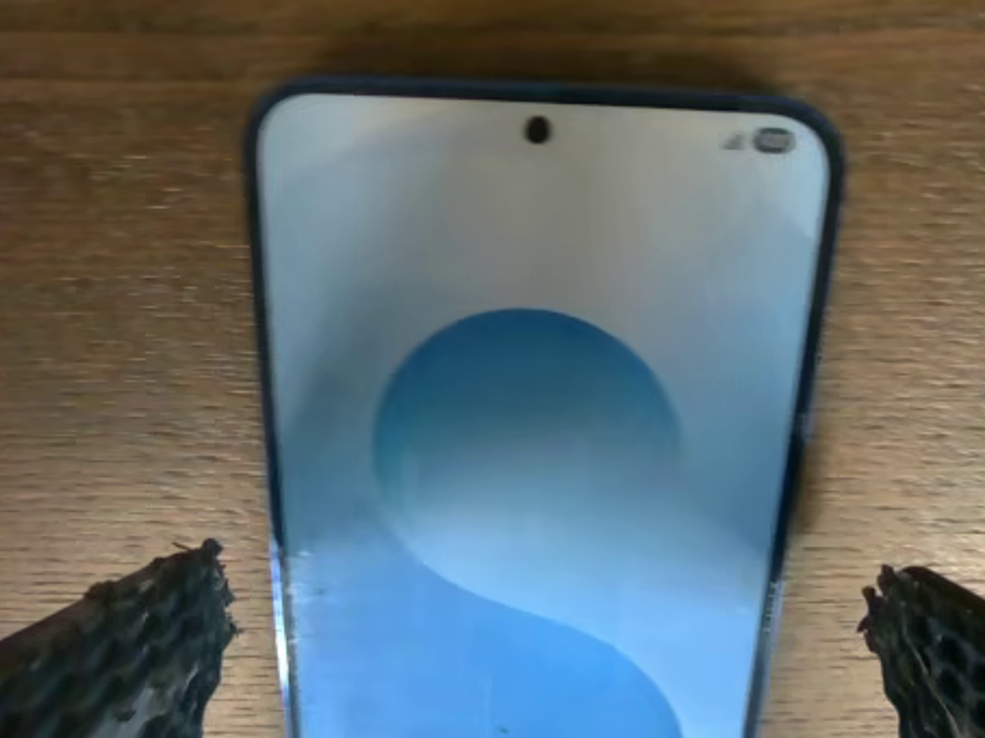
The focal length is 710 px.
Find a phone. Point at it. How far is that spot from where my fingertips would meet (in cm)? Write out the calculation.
Where the fingertips would meet: pixel (556, 598), depth ≈ 9.5 cm
Phone: pixel (545, 248), depth ≈ 9.3 cm
Forward = object depth - fingertip depth = 9.3 - 9.5 = -0.2 cm
Right of the fingertips ≈ -0.1 cm
Down from the fingertips ≈ -4.7 cm
Total distance = sqrt(forward^2 + right^2 + down^2) = sqrt((-0.2)^2 + (-0.1)^2 + (-4.7)^2) = 4.7 cm
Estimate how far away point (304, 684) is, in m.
0.114
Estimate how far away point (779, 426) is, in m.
0.098
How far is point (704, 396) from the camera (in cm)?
9.7
